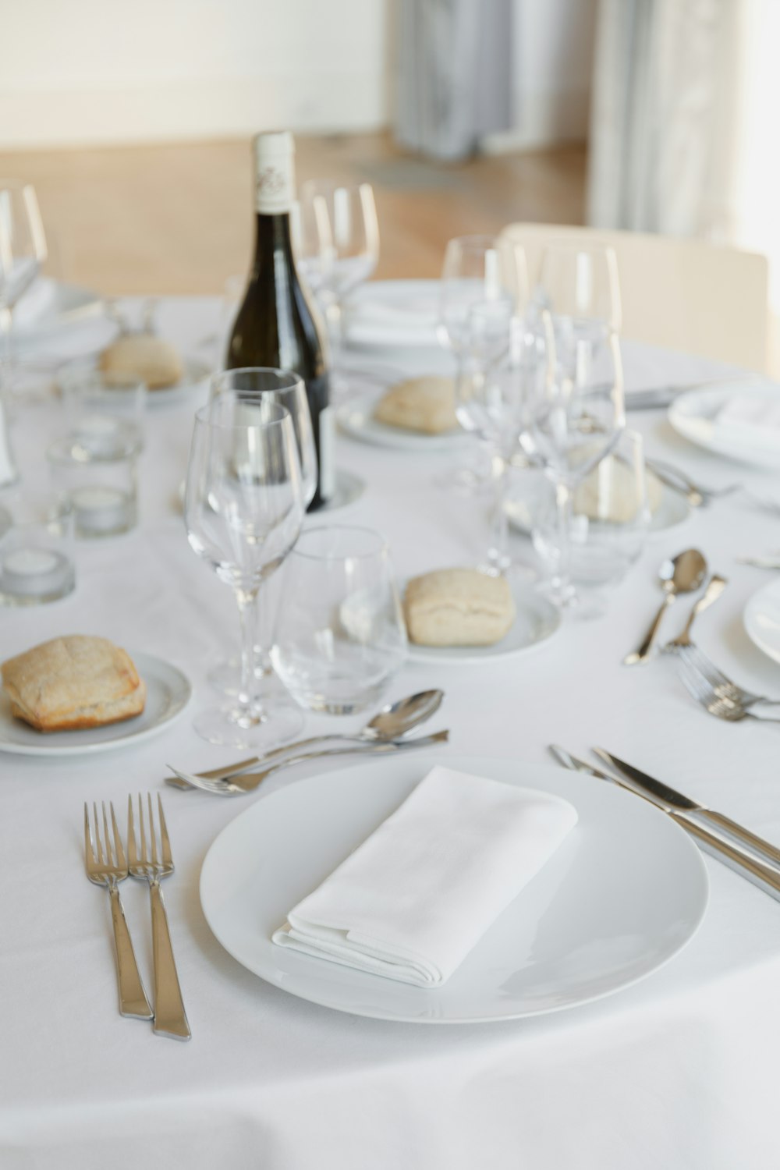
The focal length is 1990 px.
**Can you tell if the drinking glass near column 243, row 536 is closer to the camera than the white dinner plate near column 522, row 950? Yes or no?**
No.

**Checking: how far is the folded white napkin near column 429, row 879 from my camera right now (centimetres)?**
About 103.5 cm.

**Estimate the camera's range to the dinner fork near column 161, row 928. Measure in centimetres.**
About 102.8 cm.

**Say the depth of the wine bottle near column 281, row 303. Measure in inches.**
About 64.2 in.

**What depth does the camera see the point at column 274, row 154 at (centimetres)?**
About 140.6 cm.

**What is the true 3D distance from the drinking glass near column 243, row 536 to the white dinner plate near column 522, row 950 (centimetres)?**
About 33.0 cm.

